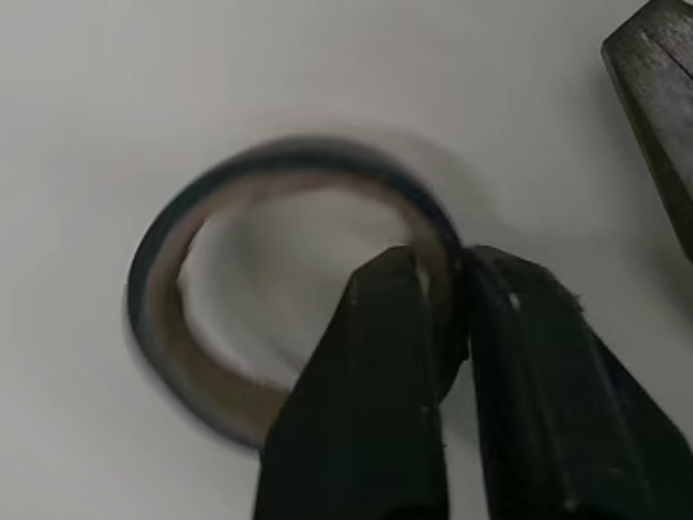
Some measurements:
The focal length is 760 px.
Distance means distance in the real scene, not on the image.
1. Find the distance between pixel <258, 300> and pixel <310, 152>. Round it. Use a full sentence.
A string stretched from pixel <258, 300> to pixel <310, 152> would measure 1 inch.
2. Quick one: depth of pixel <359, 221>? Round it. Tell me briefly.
The depth of pixel <359, 221> is 4 inches.
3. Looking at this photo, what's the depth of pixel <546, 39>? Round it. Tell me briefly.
Measured from the camera, pixel <546, 39> is 4 inches away.
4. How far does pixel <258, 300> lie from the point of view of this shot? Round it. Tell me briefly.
Pixel <258, 300> is at a depth of 4 inches.
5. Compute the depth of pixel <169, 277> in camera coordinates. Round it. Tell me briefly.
From the lens, pixel <169, 277> is about 4 inches away.
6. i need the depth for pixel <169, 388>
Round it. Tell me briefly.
The range from the camera to pixel <169, 388> is 4 inches.
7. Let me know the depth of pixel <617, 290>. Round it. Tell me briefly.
Pixel <617, 290> sits 4 inches from the camera.
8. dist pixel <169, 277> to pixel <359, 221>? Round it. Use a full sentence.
The actual distance between pixel <169, 277> and pixel <359, 221> is close to 1 inch.
